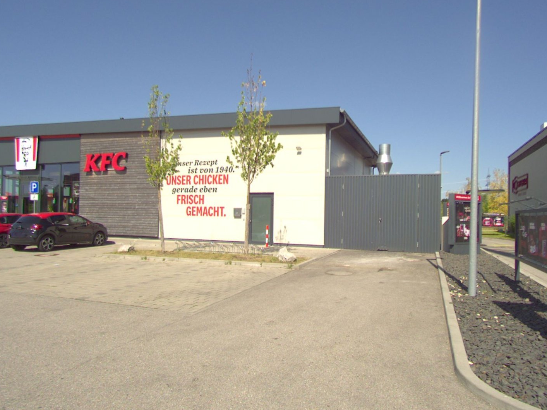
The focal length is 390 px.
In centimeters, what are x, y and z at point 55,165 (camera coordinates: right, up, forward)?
(-1272, 224, 2254)

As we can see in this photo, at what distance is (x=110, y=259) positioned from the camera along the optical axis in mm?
12602

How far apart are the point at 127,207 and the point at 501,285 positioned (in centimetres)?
1757

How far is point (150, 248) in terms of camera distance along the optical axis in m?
15.6

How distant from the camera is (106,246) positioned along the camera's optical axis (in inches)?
674

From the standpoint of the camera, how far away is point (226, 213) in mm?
18129

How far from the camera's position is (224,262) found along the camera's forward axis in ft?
37.2

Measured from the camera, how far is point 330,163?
16644 mm

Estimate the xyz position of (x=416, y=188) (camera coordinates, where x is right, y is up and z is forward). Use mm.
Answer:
(5589, 626, 15058)

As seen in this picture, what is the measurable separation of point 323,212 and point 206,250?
5.31m

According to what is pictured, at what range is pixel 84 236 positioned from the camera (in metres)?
16.4

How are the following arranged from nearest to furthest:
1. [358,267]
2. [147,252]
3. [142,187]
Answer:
[358,267] → [147,252] → [142,187]

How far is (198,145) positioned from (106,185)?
19.5ft

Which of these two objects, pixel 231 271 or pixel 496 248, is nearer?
pixel 231 271

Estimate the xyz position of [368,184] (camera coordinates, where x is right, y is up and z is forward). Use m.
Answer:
(3.87, 0.81, 15.77)

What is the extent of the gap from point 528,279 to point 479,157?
11.8 feet

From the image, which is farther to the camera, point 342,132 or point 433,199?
point 342,132

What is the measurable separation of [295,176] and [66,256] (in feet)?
30.7

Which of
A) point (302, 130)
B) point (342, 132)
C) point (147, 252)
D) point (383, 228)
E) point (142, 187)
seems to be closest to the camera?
point (147, 252)

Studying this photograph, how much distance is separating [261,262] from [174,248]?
577 cm

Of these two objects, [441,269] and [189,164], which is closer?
[441,269]

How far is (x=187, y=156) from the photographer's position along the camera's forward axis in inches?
751

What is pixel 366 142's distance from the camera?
879 inches
